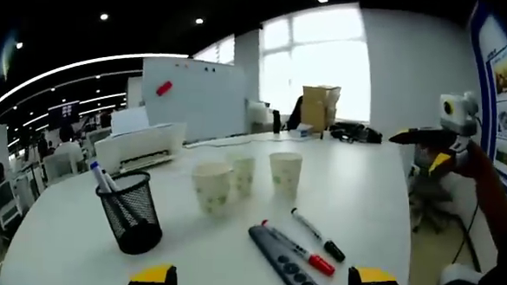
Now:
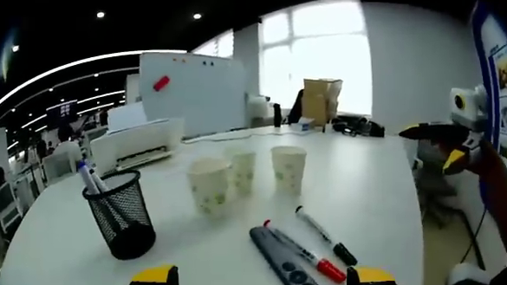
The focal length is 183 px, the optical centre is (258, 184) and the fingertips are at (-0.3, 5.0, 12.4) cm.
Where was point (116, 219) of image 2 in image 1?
[126, 218]
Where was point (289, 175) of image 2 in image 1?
[286, 179]
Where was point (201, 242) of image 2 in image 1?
[204, 239]
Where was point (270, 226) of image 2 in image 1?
[268, 225]
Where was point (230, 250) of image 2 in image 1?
[230, 247]
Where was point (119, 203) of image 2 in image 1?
[129, 202]
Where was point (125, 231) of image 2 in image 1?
[134, 228]
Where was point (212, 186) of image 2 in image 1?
[215, 188]
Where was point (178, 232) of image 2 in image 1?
[183, 230]
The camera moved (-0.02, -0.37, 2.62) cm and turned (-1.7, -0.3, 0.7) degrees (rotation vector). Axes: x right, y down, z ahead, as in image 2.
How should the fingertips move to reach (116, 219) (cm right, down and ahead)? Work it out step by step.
In image 1: (126, 218)
Lens distortion: too large to triangulate
Depth by eye ≈ 16.3 cm
Right of the camera ≈ -16.6 cm
Down from the camera ≈ 4.1 cm
From the fingertips = (right, down, depth) - fingertips = (-16.6, 4.1, 16.3) - (-0.3, 5.0, 12.4) = (-16.3, -0.9, 3.9) cm
Between the fingers? no
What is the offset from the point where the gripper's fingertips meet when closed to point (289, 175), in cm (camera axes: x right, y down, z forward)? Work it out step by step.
In image 1: (286, 179)
Lens distortion: small
Corrected for the turn = (286, 179) rotated by (1.7, 0.3, -0.7) degrees = (287, 173)
Disparity in x = 287 - 289 = -2 px, too small to triangulate
Depth by eye ≈ 33.3 cm
Right of the camera ≈ 5.8 cm
Down from the camera ≈ -1.6 cm
From the fingertips = (right, down, depth) - fingertips = (5.8, -1.6, 33.3) - (-0.3, 5.0, 12.4) = (6.1, -6.6, 20.9) cm
Between the fingers? no
